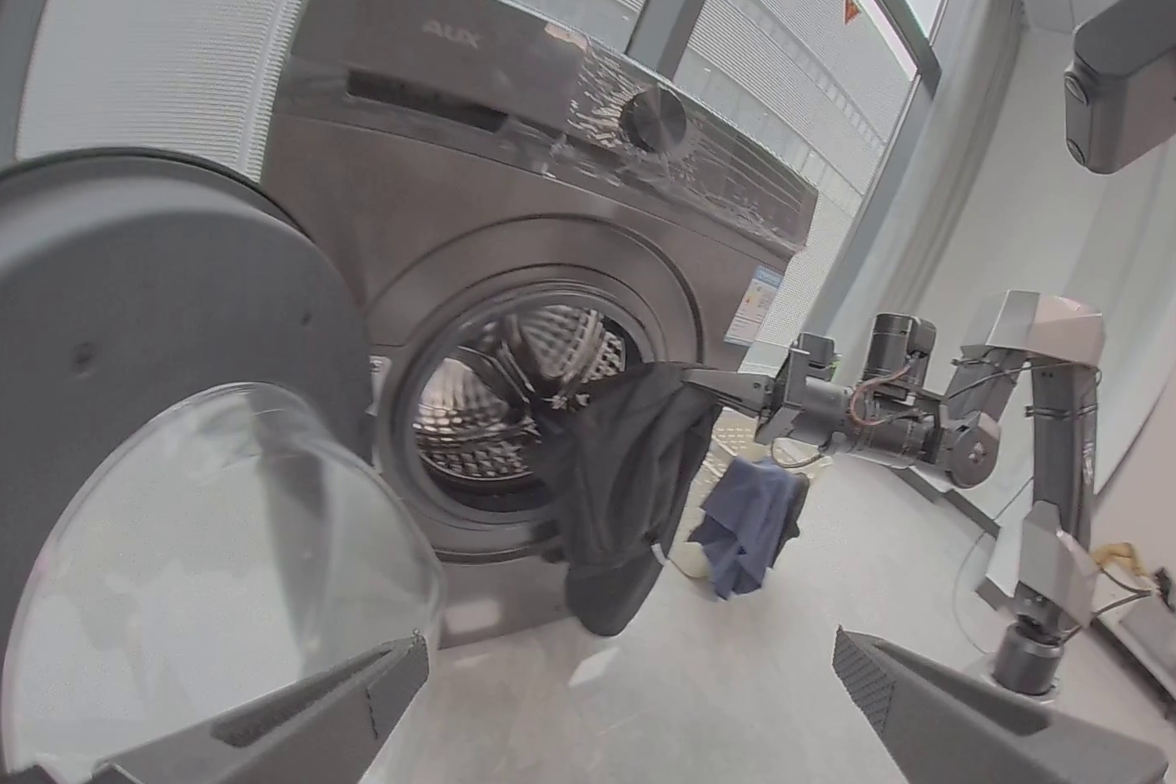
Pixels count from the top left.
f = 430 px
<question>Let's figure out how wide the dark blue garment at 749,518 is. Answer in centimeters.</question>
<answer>28.5 centimeters</answer>
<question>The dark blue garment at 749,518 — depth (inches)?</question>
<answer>33.2 inches</answer>
